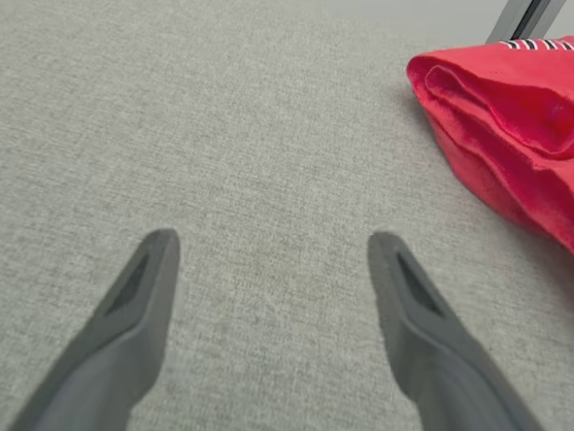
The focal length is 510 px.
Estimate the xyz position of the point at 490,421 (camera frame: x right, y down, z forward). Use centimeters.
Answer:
(2.7, 2.7, 6.6)

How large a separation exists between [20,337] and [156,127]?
0.344ft

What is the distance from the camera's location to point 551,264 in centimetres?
20.8

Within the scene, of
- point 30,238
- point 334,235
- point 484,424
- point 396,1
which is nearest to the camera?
point 484,424

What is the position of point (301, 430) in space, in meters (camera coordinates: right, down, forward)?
(0.004, 0.060, 0.140)

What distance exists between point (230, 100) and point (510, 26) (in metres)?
0.587

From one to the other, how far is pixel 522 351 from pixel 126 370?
146 mm

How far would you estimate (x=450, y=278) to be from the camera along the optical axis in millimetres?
191

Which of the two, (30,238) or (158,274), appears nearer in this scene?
(158,274)

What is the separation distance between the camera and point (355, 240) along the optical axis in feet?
0.634

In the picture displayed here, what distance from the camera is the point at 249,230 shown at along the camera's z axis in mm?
185

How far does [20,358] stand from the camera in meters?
0.138

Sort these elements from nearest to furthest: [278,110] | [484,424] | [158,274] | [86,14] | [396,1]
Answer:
[484,424] → [158,274] → [278,110] → [86,14] → [396,1]

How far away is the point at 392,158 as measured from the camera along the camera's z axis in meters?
0.236

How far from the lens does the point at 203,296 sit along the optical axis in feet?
0.534

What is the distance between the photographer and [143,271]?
0.308 feet

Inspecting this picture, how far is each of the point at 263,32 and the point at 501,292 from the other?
0.209m

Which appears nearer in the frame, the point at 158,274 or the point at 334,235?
the point at 158,274

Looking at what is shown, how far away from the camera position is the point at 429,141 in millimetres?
254

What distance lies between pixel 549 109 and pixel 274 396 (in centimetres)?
18.7

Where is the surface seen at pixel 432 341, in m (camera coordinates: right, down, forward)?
(0.022, 0.020, 0.079)

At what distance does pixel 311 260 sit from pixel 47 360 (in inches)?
3.51

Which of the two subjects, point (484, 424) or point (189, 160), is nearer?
point (484, 424)
